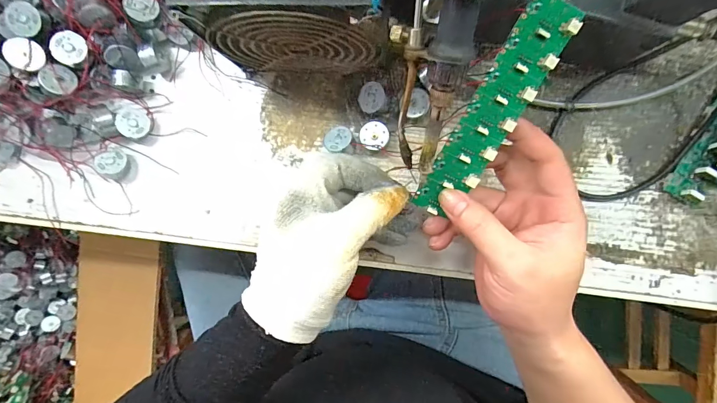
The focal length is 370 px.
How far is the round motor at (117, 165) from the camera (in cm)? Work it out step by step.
Edges: (92, 165), (136, 165)
True size ≈ 3.7 cm
Size in the image = 136 - 92 = 44 px
Distance from the camera = focal length × true size / size in the image = 370 × 3.7 / 44 = 31.1 cm
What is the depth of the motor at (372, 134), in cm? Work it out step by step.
Edges: (358, 136), (389, 136)
True size ≈ 2.5 cm
Size in the image = 389 - 358 = 31 px
Distance from the camera = focal length × true size / size in the image = 370 × 2.5 / 31 = 29.8 cm
